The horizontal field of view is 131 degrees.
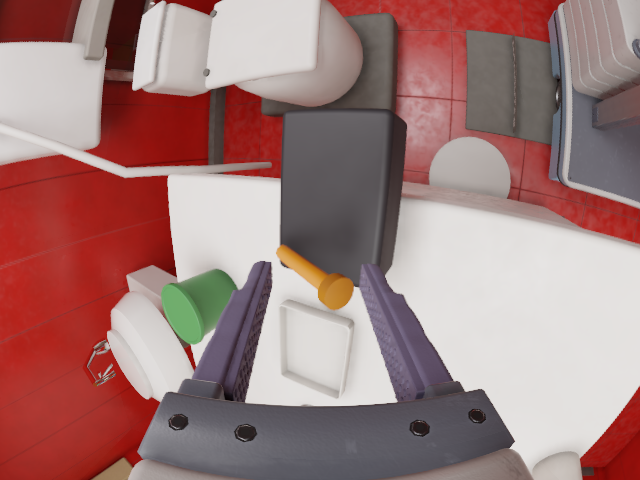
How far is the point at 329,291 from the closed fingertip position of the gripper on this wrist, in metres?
0.043

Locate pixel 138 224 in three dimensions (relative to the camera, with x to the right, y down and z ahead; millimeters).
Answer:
(-914, -78, 1204)

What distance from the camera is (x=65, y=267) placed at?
86.6 cm

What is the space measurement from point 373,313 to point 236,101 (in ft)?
5.363

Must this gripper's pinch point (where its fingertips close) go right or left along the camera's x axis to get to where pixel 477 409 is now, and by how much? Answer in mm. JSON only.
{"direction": "right", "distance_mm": 40}

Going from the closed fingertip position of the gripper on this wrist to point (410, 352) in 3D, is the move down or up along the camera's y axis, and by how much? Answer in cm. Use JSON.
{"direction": "down", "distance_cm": 1.8}

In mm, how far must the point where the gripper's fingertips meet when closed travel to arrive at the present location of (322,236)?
122

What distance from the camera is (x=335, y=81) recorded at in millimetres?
870

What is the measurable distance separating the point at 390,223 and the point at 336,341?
0.733 feet

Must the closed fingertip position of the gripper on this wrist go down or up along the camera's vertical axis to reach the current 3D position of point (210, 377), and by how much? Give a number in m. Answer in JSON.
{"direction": "down", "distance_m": 0.020}

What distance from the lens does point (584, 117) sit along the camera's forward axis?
55.6cm

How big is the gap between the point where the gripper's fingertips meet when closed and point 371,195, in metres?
0.116

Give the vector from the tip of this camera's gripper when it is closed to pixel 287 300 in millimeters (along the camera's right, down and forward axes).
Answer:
(-49, 73, 262)

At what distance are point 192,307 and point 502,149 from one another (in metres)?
1.151

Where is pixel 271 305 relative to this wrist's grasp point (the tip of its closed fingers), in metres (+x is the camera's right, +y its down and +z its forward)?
(-0.080, 0.090, 0.294)

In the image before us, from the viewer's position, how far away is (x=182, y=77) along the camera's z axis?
0.776 metres

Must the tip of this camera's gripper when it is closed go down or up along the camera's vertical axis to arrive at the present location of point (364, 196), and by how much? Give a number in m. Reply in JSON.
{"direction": "up", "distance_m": 0.062}

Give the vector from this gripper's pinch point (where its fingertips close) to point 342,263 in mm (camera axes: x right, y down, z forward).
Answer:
(25, 3, 117)

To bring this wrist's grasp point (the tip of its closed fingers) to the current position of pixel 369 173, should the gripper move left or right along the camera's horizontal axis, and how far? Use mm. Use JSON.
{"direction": "right", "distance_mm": 47}

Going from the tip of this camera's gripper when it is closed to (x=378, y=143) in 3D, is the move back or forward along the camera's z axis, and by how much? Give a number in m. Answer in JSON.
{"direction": "forward", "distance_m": 0.068}
